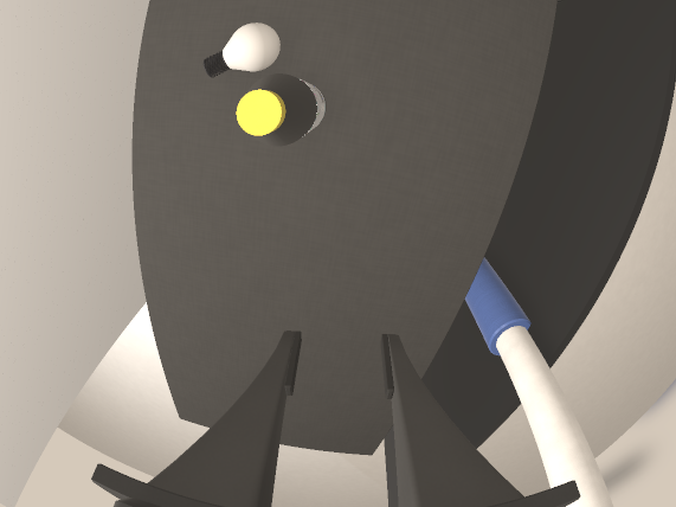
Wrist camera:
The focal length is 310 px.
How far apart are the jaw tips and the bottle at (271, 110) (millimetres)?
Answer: roughly 141 millimetres
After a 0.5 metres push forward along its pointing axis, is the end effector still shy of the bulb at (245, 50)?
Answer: no
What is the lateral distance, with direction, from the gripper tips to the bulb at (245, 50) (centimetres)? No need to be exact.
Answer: left: 10 centimetres
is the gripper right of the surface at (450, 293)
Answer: no
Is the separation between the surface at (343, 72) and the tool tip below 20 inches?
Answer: yes
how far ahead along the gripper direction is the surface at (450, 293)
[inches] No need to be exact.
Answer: roughly 11 inches
